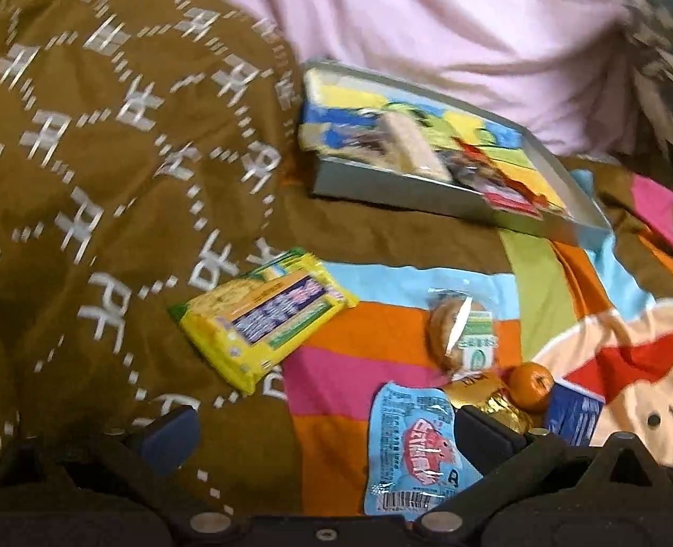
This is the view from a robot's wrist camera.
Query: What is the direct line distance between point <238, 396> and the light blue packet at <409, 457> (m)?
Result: 0.094 m.
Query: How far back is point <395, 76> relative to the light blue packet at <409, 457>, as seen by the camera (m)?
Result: 0.287 m.
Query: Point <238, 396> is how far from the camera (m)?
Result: 0.175 m.
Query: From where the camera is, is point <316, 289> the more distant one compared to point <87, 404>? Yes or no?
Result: Yes.
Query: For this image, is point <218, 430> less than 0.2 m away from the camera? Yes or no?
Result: Yes.
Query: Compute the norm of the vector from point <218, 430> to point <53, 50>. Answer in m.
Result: 0.263 m.
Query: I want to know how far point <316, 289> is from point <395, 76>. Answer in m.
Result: 0.375 m.
